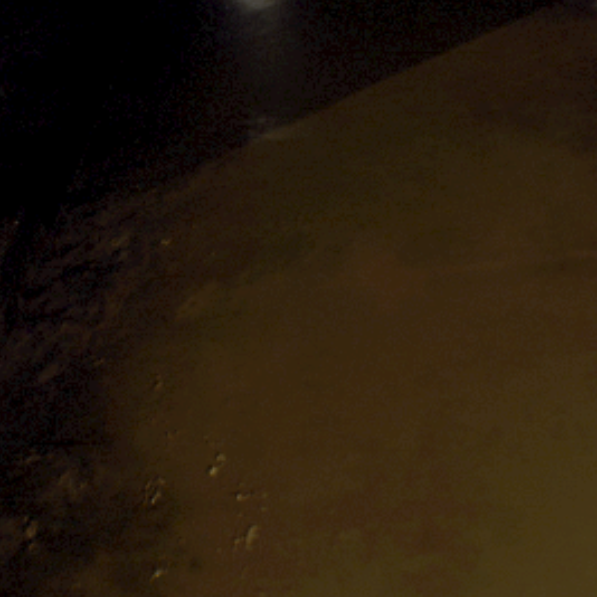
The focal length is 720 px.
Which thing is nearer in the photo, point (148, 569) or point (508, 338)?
point (148, 569)

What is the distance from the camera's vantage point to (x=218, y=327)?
4.10 ft

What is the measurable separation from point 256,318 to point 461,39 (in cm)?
107

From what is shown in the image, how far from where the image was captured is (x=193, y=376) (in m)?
1.17

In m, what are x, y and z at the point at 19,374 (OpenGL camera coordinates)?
(-0.50, -0.14, -1.23)

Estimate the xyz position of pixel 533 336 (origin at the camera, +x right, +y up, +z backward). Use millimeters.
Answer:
(323, -46, -1154)

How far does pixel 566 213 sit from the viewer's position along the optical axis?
4.41 ft

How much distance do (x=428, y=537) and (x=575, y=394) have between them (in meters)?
0.29

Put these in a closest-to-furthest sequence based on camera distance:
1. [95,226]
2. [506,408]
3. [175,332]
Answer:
[506,408], [175,332], [95,226]

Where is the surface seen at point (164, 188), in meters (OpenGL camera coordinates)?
(-0.31, 0.25, -1.60)

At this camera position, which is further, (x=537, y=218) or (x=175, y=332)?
(x=537, y=218)

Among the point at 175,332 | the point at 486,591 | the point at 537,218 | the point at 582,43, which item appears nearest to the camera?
the point at 486,591

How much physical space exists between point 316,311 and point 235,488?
1.15ft

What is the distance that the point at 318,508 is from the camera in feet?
3.23

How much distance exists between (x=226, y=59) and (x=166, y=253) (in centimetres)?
91

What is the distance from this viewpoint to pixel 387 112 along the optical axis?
169 centimetres

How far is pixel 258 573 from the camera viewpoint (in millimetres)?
930

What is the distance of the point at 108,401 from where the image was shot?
3.80 feet

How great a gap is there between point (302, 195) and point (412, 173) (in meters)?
0.22

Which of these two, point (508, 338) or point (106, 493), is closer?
point (106, 493)

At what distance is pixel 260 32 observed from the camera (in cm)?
218

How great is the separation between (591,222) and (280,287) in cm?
52

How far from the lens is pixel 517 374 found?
3.63 feet
